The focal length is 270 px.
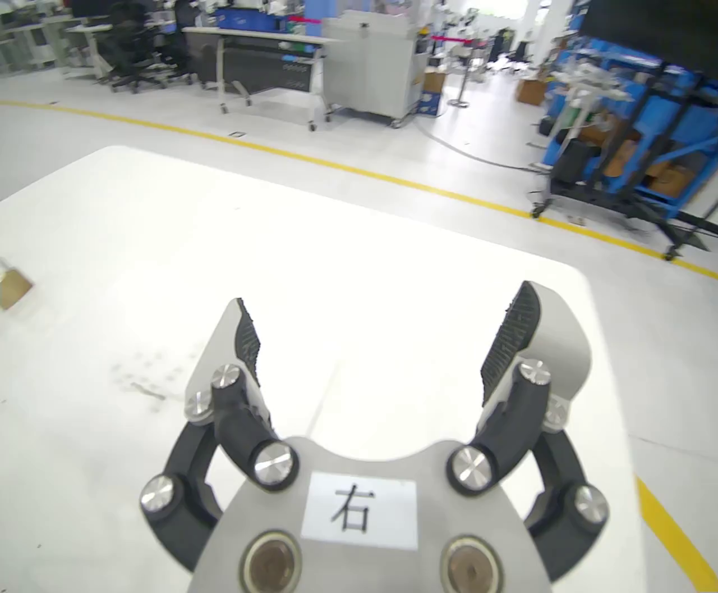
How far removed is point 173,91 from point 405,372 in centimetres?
450.3

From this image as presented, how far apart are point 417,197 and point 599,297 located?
1238 millimetres

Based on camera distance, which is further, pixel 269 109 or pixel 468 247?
pixel 269 109

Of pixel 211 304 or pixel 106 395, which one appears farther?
pixel 211 304

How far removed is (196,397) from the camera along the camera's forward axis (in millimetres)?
79

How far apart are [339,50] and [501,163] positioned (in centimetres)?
193.1

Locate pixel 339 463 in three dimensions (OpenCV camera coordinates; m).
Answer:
(-0.005, 0.041, 0.058)

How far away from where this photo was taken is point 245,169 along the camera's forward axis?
1.98 meters

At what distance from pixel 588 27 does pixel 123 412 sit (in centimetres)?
228.0

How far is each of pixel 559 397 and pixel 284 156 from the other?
95.81 inches

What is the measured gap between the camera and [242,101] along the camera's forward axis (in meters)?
3.09

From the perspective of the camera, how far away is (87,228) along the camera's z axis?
38.0 centimetres

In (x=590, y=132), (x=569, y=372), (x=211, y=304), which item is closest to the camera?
(x=569, y=372)

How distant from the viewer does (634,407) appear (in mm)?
988

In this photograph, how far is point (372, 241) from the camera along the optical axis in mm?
416

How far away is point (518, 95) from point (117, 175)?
5.98 m

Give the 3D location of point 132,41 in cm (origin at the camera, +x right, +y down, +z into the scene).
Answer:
(-287.4, -299.1, 297.9)

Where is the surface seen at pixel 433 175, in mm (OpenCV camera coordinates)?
(592, -860, 2185)

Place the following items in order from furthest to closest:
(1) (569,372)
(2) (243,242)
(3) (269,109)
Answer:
(3) (269,109) > (2) (243,242) > (1) (569,372)

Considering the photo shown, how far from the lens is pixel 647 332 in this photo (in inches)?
49.21

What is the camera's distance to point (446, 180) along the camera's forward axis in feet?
7.06

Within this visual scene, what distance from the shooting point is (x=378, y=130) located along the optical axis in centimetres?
277.5
